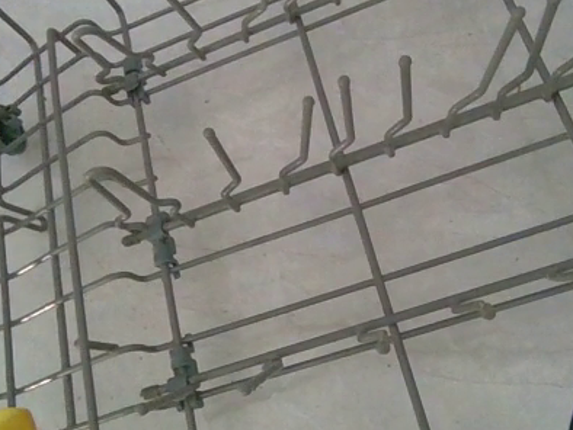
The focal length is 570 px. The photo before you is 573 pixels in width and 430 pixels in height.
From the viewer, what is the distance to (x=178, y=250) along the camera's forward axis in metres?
0.354

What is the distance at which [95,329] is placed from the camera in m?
0.353

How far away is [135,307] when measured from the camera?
1.147ft

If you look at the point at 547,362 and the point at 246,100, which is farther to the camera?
the point at 246,100

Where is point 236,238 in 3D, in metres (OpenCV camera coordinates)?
(-0.030, 0.014, 0.345)

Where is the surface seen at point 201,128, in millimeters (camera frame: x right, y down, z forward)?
(-56, -57, 379)

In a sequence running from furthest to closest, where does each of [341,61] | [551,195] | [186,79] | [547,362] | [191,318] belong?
[186,79]
[341,61]
[191,318]
[551,195]
[547,362]

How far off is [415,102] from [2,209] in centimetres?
29.2

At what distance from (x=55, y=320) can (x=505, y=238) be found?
0.273 m

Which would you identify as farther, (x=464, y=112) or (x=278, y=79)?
(x=278, y=79)

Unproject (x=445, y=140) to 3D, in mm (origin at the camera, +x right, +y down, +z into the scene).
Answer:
(91, -43, 325)

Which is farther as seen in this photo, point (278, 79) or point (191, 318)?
point (278, 79)

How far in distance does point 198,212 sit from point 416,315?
137 millimetres

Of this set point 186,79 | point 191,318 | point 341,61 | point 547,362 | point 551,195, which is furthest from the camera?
point 186,79

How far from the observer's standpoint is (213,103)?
0.383m

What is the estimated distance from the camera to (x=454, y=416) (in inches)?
10.93

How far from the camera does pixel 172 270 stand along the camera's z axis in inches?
12.89

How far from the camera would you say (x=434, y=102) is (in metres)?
0.335

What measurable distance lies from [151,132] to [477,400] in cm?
26.2

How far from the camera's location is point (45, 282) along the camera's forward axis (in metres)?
0.372

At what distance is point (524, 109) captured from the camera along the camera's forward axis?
31.7 centimetres

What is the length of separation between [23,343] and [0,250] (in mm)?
62

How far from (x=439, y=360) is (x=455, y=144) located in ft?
0.396
